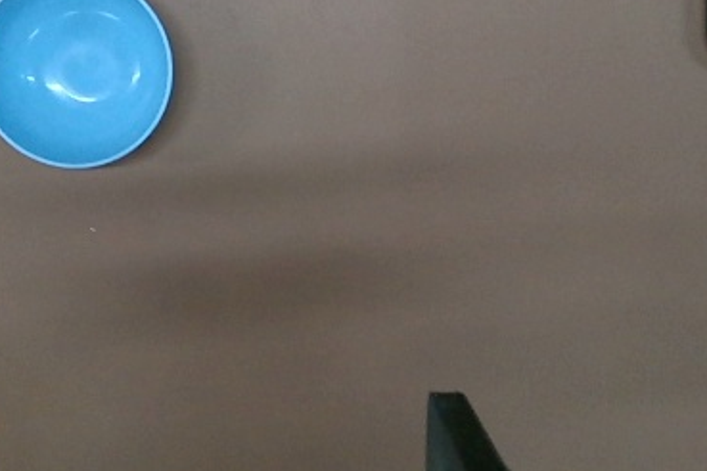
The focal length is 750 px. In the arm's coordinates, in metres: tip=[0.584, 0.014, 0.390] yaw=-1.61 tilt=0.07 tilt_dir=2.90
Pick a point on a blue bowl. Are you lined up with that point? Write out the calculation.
Blue bowl: at (73, 67)
Where the gripper would land: (251, 128)
Gap right in the picture ~ -0.127 m
Gap up in the picture ~ 0.049 m
Picture right, in the arm's axes = (cos(yaw), sin(yaw)) = (cos(-1.61), sin(-1.61)) = (-0.039, -0.999)
Picture up, in the arm's axes = (-sin(yaw), cos(yaw)) = (0.999, -0.039)
Move = gap right * picture right + gap up * picture up = -0.127 * (-0.039, -0.999) + 0.049 * (0.999, -0.039) = (0.054, 0.125) m
Goal = tip + move = (0.584, 0.014) + (0.054, 0.125) = (0.638, 0.139) m
Distance to move = sqrt(0.054**2 + 0.125**2) = 0.136 m
Lined up (within 0.02 m)? 0.136 >= 0.02, so no
